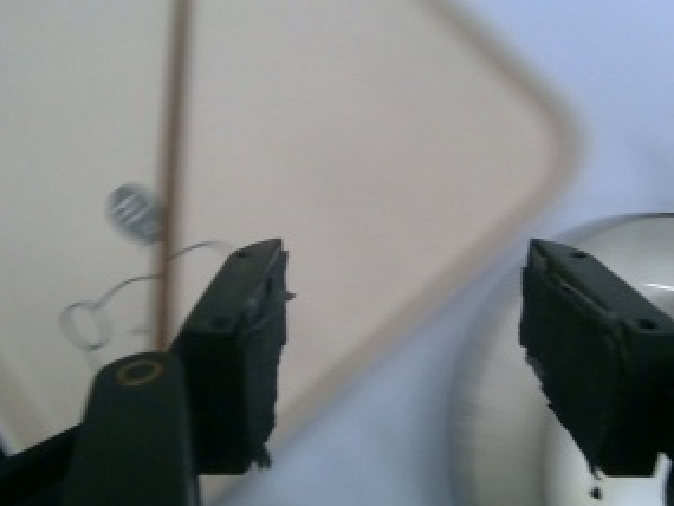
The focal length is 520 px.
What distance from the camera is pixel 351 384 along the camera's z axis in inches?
8.30

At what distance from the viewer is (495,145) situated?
0.240 m

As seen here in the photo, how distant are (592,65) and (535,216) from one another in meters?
0.094

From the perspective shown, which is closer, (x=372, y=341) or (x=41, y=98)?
(x=372, y=341)

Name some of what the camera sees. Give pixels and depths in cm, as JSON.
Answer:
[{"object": "thin brown chopstick", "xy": [173, 119], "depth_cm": 24.5}, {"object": "beige tray", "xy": [556, 145], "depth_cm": 23.7}]

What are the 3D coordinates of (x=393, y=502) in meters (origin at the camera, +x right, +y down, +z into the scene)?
(0.022, 0.098, 0.200)

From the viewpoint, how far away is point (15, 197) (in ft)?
0.767

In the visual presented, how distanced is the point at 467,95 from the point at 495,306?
4.08 inches

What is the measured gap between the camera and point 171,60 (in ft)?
0.837

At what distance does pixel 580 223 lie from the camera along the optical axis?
9.08 inches

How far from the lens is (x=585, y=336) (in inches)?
3.00

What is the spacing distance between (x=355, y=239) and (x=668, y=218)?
0.128 m

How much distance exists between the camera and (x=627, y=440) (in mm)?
71

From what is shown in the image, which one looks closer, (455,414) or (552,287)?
(552,287)

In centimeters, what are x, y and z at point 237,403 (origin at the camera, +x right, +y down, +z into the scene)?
(-1.4, 2.1, 7.3)

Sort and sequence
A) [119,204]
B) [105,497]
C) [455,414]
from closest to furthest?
[105,497] < [455,414] < [119,204]

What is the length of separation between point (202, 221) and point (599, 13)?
0.233 metres

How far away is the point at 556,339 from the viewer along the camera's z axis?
85mm
